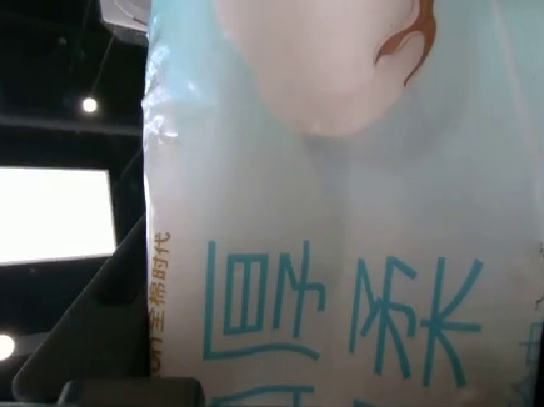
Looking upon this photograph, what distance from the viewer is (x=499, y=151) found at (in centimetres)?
7.6

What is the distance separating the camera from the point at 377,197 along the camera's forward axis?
0.255ft

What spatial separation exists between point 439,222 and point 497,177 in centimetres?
1.4

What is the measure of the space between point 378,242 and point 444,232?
0.042ft

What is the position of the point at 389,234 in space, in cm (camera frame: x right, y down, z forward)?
(2.3, 0.6, 7.7)

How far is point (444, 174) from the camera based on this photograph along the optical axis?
0.077 metres

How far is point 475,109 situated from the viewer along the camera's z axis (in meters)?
0.076

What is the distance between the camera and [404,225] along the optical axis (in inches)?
3.02

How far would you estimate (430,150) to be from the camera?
0.253 feet

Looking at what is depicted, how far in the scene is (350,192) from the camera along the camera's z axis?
0.255 ft

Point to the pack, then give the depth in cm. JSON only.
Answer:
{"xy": [354, 227], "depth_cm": 7.8}

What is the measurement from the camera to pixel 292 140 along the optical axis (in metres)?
0.077

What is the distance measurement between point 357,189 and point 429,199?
0.047ft

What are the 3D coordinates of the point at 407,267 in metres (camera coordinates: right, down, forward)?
(0.026, 0.012, 0.077)
